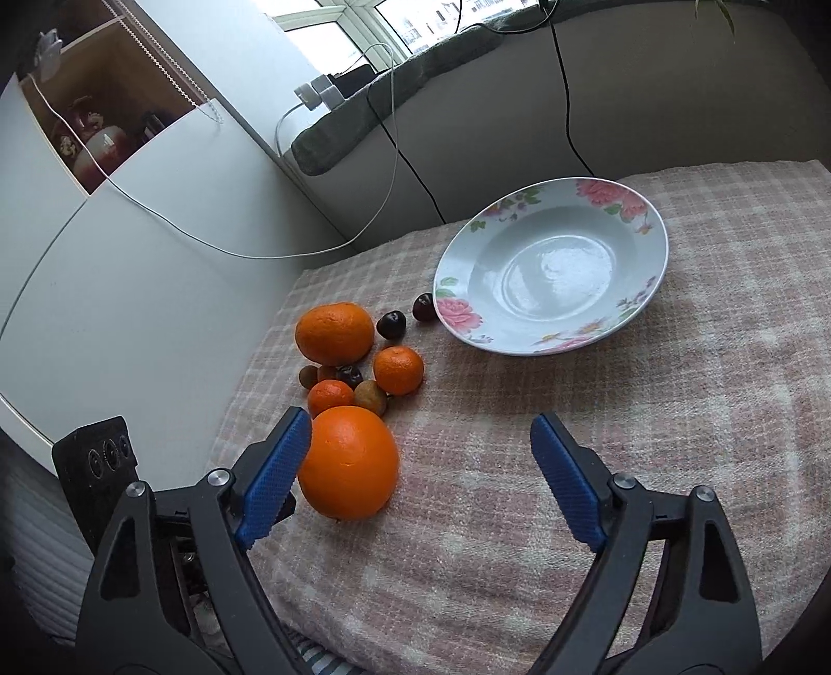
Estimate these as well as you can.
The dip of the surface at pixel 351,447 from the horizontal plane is 44°.
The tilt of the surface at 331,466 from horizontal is 31°.
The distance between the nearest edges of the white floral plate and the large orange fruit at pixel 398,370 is 3 centimetres.
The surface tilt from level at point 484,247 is 35°.
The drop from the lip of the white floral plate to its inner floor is 3 centimetres.
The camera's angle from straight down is 51°.
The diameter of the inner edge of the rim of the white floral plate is 17 centimetres.
